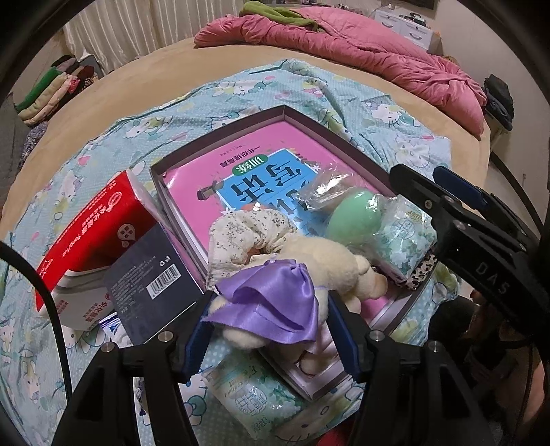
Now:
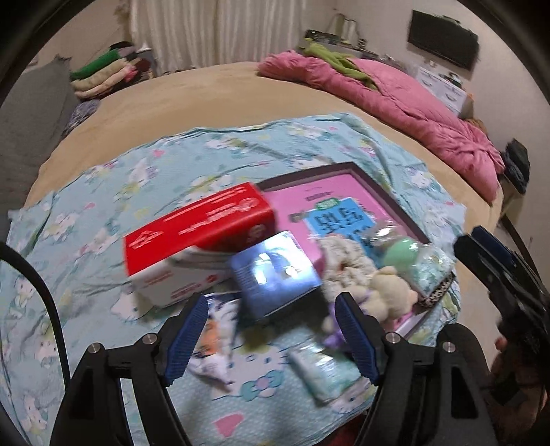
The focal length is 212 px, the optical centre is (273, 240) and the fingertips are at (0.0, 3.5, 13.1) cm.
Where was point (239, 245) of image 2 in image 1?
[113, 255]
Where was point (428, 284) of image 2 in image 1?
[406, 259]
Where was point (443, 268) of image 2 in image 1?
[428, 230]
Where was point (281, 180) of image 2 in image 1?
[187, 150]
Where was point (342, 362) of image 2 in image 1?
[270, 391]
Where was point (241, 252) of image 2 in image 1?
[115, 263]
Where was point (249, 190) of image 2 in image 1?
[118, 183]
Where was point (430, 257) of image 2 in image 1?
[406, 214]
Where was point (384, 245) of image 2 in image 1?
[327, 207]
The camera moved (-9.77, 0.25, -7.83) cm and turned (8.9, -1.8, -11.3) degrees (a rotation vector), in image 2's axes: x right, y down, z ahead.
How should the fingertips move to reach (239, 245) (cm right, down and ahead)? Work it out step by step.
In image 1: (113, 255)
Lens distortion: too large to triangulate
Depth ≈ 22.7 cm
Right of the camera = (x - centre x) * depth / focal length = (239 - 273) * 22.7 / 212 = -3.6 cm
Down from the camera = (y - centre y) * depth / focal length = (245 - 240) * 22.7 / 212 = 0.5 cm
Offset = (right, down, depth) - fingertips = (-3.6, 0.5, 22.7) - (0.0, 3.5, 13.1) = (-3.6, -3.0, 9.6) cm
Between the fingers? no
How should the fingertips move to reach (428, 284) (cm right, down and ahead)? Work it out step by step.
In image 1: (406, 259)
Lens distortion: too large to triangulate
Depth ≈ 22.4 cm
Right of the camera ≈ 21.0 cm
Down from the camera ≈ 6.0 cm
Offset = (right, down, depth) - fingertips = (21.0, 6.0, 22.4) - (0.0, 3.5, 13.1) = (21.0, 2.5, 9.3) cm
Between the fingers? no
